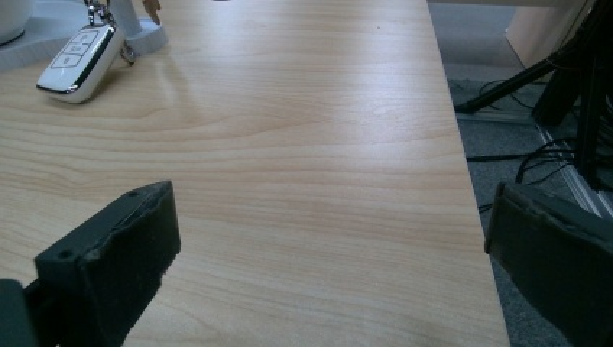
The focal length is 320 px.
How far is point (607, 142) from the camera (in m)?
1.038
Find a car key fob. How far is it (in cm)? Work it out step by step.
Position in the image: (71, 77)
Opposite edges: (56, 98), (111, 25)
Span in the image = sqrt((111 - 56)^2 + (98 - 25)^2) = 91 px
True span ≈ 6.7 cm
Depth = focal length * true span / span in the image = 320 * 6.7 / 91 = 23.6 cm
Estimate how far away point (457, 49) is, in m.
1.744
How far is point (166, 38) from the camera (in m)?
0.303
